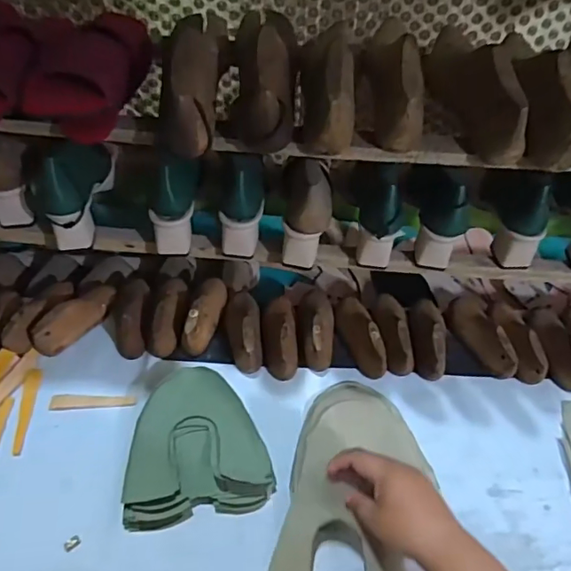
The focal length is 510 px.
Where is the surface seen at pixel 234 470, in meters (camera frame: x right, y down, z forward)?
(-0.061, 0.220, 0.609)

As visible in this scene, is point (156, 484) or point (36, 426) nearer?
point (156, 484)

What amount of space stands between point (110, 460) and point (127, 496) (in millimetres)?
69

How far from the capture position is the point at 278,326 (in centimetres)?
70.8

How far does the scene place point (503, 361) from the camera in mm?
719

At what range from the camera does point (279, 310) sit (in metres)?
0.755

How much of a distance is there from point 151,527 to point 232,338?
0.259 m

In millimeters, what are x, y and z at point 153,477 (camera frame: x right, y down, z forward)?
(-155, 226, 600)

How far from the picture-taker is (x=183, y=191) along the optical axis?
27.08 inches

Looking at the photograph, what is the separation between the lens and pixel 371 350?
70.6 centimetres

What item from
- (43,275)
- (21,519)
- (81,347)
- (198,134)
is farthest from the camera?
(43,275)

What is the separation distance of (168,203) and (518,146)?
41.7 cm

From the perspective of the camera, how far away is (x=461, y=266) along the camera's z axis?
741 mm

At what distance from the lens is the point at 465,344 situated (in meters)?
0.763

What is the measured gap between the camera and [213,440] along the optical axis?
631 millimetres

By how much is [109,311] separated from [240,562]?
402 mm

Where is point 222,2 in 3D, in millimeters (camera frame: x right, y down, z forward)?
(-97, -438, 789)

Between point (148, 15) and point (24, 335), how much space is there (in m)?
0.527

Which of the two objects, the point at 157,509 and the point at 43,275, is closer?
the point at 157,509

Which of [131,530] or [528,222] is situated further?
[528,222]

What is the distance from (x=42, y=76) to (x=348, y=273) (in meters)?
0.652

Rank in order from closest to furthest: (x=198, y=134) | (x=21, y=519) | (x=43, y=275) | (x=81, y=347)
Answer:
(x=198, y=134)
(x=21, y=519)
(x=81, y=347)
(x=43, y=275)

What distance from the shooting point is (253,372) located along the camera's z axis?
72.2 cm
